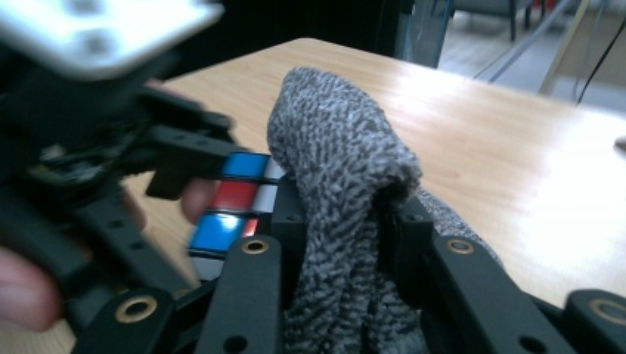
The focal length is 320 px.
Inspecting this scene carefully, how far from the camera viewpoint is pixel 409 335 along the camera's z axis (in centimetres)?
7.5

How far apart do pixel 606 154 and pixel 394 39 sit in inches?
47.42

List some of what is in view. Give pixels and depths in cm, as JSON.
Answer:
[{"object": "grey knitted cloth", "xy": [335, 170], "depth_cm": 7.1}]

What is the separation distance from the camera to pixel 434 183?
29.3cm

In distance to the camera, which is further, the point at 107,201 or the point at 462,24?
the point at 462,24

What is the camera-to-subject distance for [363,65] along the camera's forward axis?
1.736ft

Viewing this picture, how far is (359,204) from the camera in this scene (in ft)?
0.23

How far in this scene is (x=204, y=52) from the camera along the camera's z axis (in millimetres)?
1099

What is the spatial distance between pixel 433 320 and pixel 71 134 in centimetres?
10.4

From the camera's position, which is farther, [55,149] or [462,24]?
[462,24]

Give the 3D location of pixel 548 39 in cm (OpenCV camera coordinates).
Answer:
(174.4, -101.8, 234.9)

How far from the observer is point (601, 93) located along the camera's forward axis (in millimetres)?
1221

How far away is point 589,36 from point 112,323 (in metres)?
1.62

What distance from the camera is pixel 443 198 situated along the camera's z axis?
0.28 meters

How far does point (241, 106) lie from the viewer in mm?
416

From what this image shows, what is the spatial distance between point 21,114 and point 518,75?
2129 mm

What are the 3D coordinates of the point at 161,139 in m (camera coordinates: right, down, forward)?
(-0.063, -0.016, 0.133)
